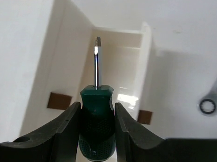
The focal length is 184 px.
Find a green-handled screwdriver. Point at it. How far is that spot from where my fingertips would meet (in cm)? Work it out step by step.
Where the fingertips would meet: pixel (97, 106), depth ≈ 14.9 cm
Green-handled screwdriver: pixel (96, 126), depth ≈ 13.4 cm
Forward = object depth - fingertip depth = 13.4 - 14.9 = -1.5 cm
Right of the fingertips ≈ 0.0 cm
Down from the fingertips ≈ 1.3 cm
Distance = sqrt(forward^2 + right^2 + down^2) = sqrt((-1.5)^2 + 0.0^2 + 1.3^2) = 2.0 cm
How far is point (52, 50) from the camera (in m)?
0.21
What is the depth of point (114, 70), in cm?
34.8
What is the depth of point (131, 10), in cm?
43.4
